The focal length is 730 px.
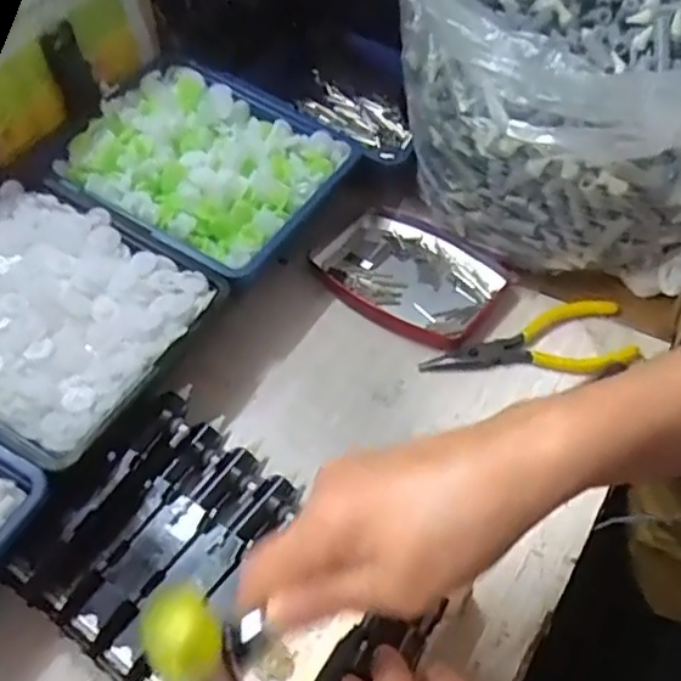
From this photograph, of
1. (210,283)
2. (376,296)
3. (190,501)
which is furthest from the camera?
(376,296)

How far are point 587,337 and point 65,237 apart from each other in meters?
0.317

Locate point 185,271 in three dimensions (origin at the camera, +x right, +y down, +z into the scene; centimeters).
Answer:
(-8.9, -3.9, 41.5)

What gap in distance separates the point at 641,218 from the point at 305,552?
0.906ft

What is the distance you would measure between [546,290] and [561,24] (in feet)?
0.558

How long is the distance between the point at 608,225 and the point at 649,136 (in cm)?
6.0

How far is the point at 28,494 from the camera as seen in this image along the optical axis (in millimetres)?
334

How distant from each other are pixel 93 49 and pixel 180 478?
28.5 centimetres

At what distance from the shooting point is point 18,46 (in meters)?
0.426

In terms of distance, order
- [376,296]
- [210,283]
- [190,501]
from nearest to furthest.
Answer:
[190,501] < [210,283] < [376,296]

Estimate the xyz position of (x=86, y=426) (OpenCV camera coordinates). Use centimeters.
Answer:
(-12.6, 4.3, 36.1)

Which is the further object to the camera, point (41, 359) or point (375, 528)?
point (41, 359)

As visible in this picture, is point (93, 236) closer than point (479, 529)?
No

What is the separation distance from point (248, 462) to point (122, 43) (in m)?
0.302

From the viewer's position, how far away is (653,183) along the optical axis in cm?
38.9

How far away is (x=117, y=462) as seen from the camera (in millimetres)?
364

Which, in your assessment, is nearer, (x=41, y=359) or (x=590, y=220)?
(x=41, y=359)

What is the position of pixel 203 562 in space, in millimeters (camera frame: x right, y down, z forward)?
(-66, 107, 349)

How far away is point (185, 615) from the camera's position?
24.8 centimetres

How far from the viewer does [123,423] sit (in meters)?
0.375

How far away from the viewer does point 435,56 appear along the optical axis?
17.20 inches

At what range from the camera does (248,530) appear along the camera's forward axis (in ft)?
1.184

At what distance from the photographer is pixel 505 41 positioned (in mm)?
370
